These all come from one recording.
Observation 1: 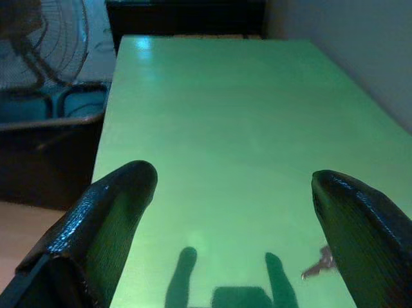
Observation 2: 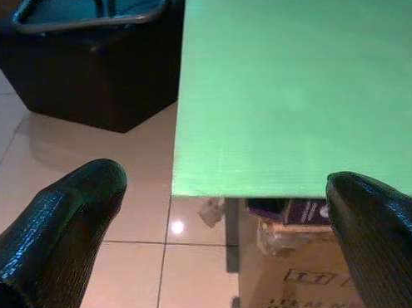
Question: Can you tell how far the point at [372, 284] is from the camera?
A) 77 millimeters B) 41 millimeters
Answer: A) 77 millimeters

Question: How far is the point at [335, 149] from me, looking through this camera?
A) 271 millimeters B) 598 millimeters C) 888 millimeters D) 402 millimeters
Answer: A) 271 millimeters

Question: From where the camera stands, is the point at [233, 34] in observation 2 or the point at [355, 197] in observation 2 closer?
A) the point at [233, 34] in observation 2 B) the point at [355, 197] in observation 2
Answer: B) the point at [355, 197] in observation 2

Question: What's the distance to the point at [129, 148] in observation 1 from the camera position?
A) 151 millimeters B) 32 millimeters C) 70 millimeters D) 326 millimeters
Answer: D) 326 millimeters

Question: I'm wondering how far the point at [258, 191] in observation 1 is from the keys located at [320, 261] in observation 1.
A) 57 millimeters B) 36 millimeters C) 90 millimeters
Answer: C) 90 millimeters

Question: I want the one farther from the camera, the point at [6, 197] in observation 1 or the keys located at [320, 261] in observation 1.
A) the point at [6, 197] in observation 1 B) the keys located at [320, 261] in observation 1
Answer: A) the point at [6, 197] in observation 1

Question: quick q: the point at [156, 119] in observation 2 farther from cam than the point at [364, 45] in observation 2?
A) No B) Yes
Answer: B) Yes

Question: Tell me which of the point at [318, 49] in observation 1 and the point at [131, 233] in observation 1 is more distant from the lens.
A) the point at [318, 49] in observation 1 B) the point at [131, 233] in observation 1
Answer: A) the point at [318, 49] in observation 1

